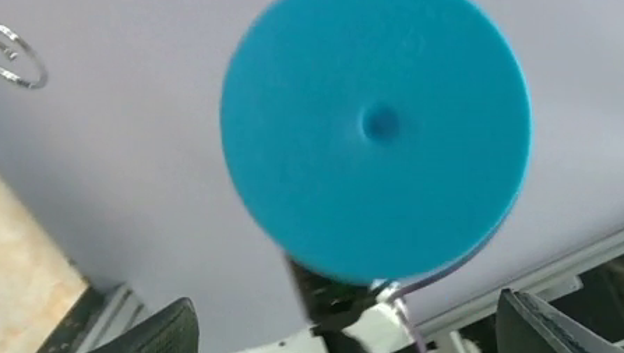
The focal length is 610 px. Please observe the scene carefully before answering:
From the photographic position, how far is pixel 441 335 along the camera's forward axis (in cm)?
93.1

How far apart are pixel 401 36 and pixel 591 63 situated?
74.9cm

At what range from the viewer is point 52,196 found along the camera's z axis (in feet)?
2.92

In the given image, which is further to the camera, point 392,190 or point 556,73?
point 556,73

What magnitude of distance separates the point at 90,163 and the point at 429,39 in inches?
32.49

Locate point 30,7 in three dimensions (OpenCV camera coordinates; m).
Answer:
(-0.362, -0.216, 0.823)

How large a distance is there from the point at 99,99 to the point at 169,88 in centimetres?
9.9

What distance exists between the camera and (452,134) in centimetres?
13.9

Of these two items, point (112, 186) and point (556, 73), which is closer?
point (556, 73)

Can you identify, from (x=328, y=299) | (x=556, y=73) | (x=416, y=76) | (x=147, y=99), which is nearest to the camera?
(x=416, y=76)

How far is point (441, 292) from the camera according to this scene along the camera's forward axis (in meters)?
0.92

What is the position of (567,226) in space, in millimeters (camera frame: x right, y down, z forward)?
(382, 75, 872)

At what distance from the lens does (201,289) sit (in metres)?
0.95

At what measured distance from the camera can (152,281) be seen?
0.95 metres

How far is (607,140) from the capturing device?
82.3 cm

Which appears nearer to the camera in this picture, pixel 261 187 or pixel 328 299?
pixel 261 187

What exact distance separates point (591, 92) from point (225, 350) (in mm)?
682

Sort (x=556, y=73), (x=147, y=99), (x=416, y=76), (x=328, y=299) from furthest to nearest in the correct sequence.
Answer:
(x=147, y=99) > (x=556, y=73) > (x=328, y=299) > (x=416, y=76)

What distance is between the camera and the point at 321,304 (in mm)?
471

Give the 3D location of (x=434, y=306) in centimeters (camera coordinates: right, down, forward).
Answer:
(19.6, 20.6, 93.4)

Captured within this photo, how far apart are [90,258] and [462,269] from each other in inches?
22.22

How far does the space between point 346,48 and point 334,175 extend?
29 millimetres

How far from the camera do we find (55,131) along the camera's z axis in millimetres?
876
